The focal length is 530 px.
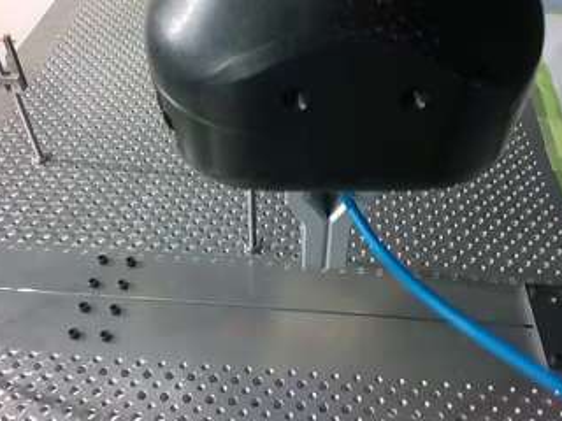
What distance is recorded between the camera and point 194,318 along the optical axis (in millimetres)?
527

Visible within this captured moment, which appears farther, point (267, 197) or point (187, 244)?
point (267, 197)

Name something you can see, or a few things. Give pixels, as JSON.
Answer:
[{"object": "cable", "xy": [450, 320]}]

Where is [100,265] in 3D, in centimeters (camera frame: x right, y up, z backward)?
(-19.2, -5.9, -56.9)

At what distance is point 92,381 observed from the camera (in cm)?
48.1

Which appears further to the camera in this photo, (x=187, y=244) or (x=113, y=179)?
(x=113, y=179)

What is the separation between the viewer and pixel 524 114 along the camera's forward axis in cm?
77.7

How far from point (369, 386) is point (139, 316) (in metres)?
0.231

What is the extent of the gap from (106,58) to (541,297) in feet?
2.311

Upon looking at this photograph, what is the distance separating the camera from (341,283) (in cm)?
56.1

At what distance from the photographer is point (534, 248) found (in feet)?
1.972

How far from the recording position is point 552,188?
0.672 m

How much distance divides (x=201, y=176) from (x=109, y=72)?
0.922ft

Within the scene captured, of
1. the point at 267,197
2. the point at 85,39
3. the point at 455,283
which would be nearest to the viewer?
the point at 455,283

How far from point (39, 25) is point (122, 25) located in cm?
13.8

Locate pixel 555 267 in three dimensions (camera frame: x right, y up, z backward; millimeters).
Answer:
(299, -62, -583)

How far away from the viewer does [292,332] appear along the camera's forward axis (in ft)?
1.699

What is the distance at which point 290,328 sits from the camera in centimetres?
52.1
